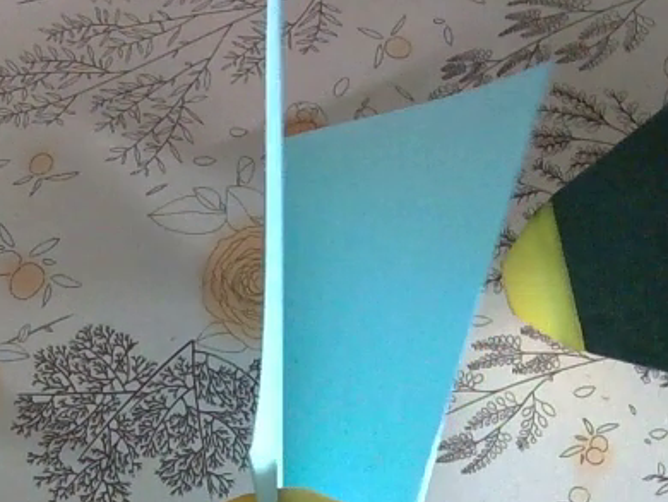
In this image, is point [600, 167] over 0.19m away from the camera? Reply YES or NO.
NO
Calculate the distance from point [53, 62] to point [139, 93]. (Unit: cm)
roughly 3.6cm
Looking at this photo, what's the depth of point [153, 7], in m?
roughly 0.247m
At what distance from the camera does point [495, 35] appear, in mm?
roughly 248mm
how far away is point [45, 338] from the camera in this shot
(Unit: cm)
roughly 20.5cm
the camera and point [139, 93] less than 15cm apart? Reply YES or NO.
NO
